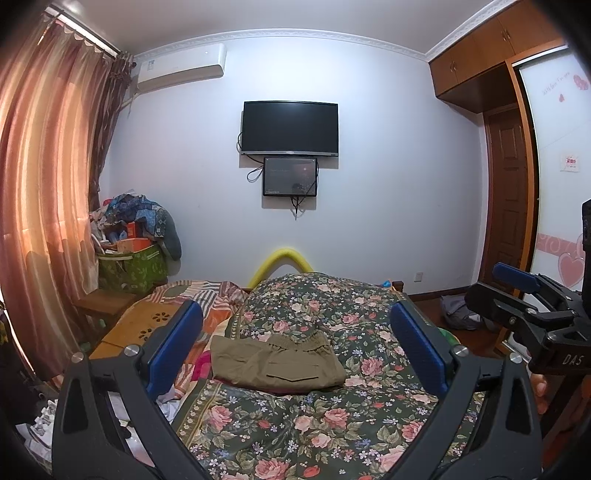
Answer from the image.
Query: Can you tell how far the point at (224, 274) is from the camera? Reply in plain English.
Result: Roughly 178 centimeters from the viewpoint.
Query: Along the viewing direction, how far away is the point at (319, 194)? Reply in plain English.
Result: Maybe 173 centimeters.
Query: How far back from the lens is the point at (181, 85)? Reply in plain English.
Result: 147 centimeters or so.
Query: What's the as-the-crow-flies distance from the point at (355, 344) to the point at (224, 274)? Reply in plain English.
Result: 142 centimeters
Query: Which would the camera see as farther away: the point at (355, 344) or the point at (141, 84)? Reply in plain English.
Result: The point at (141, 84) is further away.
